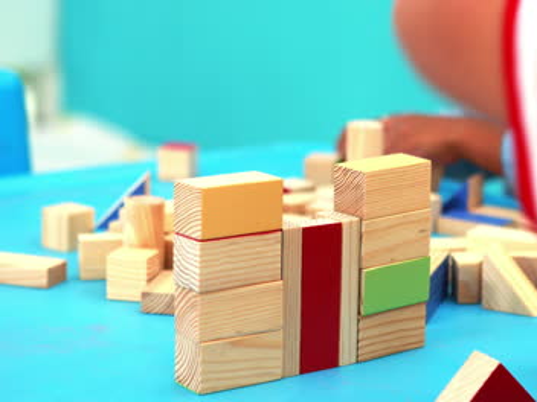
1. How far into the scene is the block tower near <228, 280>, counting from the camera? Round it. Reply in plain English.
Along the camera's viewing axis, the block tower near <228, 280> is 0.85 metres out.
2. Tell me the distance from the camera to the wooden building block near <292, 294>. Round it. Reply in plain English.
The distance between the lens and the wooden building block near <292, 294> is 0.88 metres.
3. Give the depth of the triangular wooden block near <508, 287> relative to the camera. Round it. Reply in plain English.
The z-distance from the camera to the triangular wooden block near <508, 287> is 1.02 metres.
